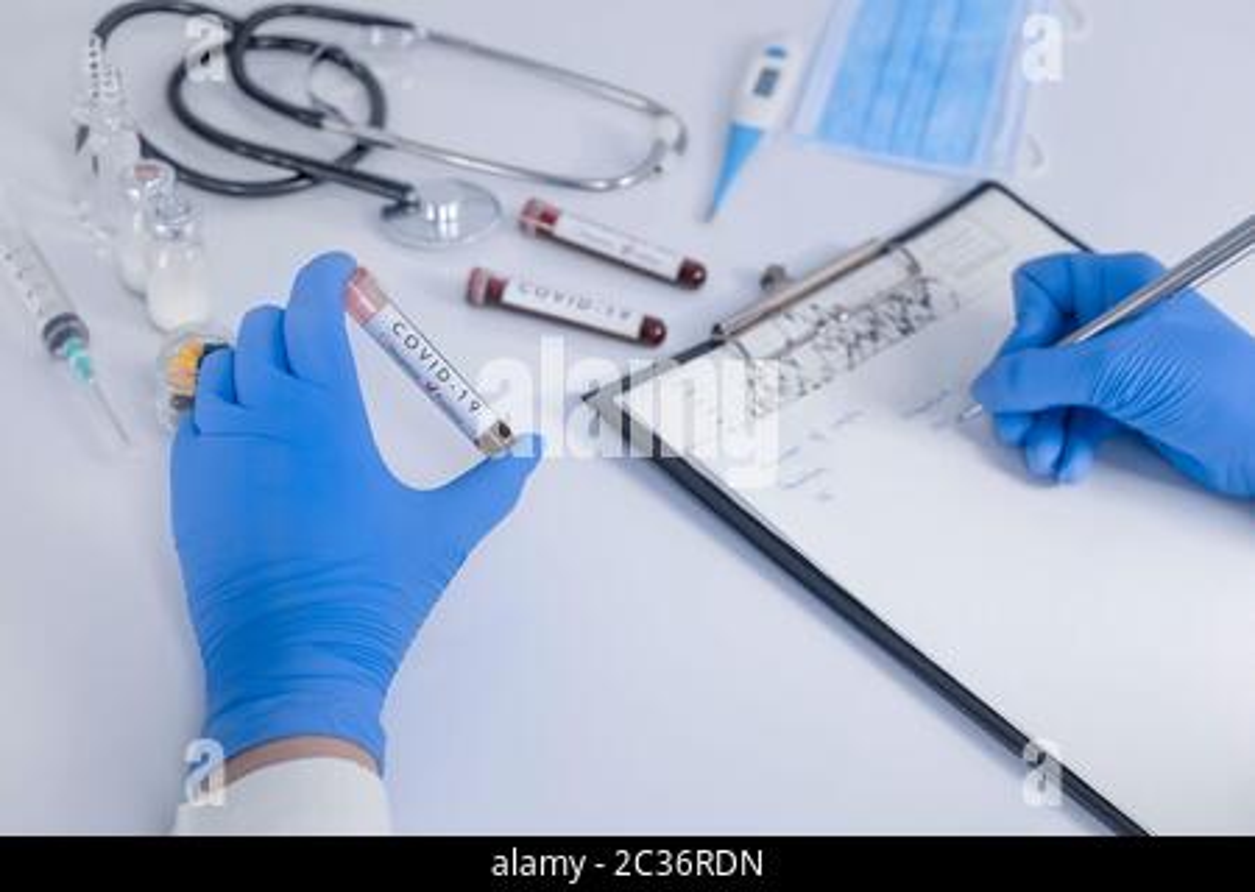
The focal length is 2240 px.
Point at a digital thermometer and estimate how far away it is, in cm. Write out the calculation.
Position in the image: (757, 110)
Opposite edges: (709, 218), (790, 40)
Apparent size = √((790 - 709)² + (218 - 40)²) = 196 px
Physical size ≈ 9.0 cm
Depth = focal length × physical size / apparent size = 2240 × 9.0 / 196 = 102.9 cm
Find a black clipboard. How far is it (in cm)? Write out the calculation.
Position in the image: (849, 600)
Opposite edges: (720, 344), (1128, 834)
Apparent size = √((1128 - 720)² + (834 - 344)²) = 638 px
Physical size ≈ 23.9 cm
Depth = focal length × physical size / apparent size = 2240 × 23.9 / 638 = 83.9 cm
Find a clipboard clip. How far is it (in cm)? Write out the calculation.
Position in the image: (796, 288)
Opposite edges: (712, 333), (885, 241)
Apparent size = √((885 - 712)² + (333 - 241)²) = 196 px
Physical size ≈ 8.2 cm
Depth = focal length × physical size / apparent size = 2240 × 8.2 / 196 = 93.7 cm
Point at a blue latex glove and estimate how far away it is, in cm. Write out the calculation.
Position in the image: (310, 528)
Opposite edges: (305, 271), (316, 734)
Apparent size = √((316 - 305)² + (734 - 271)²) = 463 px
Physical size ≈ 16.7 cm
Depth = focal length × physical size / apparent size = 2240 × 16.7 / 463 = 80.8 cm
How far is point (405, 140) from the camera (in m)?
0.967
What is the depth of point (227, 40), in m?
0.990
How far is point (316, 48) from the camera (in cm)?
100.1
